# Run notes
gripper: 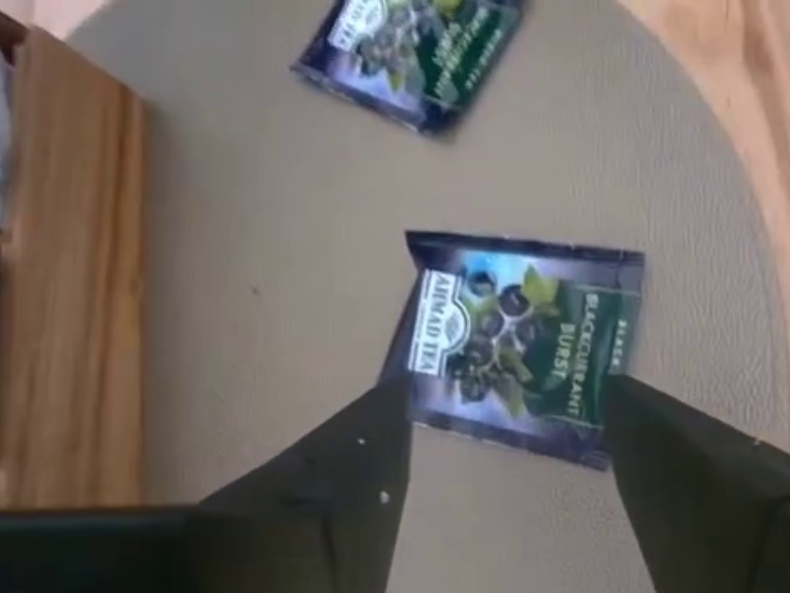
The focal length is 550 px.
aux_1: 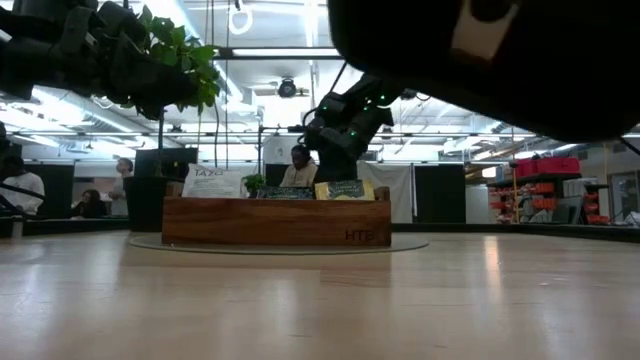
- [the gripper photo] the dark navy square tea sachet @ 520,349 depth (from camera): 16.9 cm.
